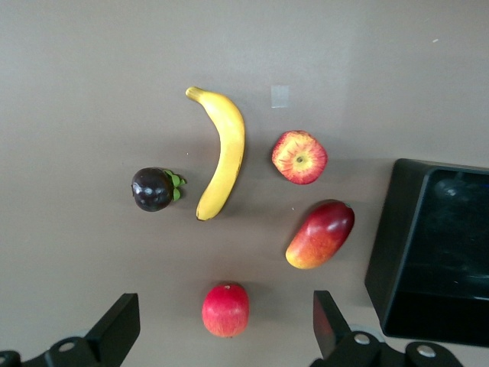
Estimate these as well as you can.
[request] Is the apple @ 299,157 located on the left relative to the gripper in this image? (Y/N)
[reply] N.
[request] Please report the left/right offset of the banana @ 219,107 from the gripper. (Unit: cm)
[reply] Left 2.6cm.
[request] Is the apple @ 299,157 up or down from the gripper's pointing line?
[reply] Up.
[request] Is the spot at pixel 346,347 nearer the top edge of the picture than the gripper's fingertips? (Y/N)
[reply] N.
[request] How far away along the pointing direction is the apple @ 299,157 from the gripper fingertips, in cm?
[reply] 21.9cm.
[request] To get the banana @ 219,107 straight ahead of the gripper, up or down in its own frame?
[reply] Up.
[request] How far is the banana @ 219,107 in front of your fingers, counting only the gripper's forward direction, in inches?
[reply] 9.5in.
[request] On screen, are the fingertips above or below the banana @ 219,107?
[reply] Below.
